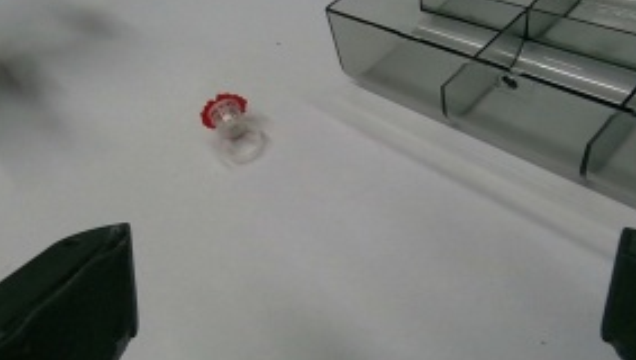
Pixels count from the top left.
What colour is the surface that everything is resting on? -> White or light grey
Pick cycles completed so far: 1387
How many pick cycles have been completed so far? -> So far, 1387 pick cycles have been completed.
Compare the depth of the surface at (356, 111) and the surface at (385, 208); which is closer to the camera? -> the surface at (385, 208)
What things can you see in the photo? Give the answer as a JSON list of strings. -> ["small clear plastic object with a red scalloped edge", "clear divided tray", "two dark gripper fingers", "white surface"]
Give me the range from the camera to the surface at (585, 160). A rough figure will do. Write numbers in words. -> sixteen centimetres
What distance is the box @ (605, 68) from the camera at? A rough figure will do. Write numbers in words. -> twenty-one centimetres
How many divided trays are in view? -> There is one divided tray in view.
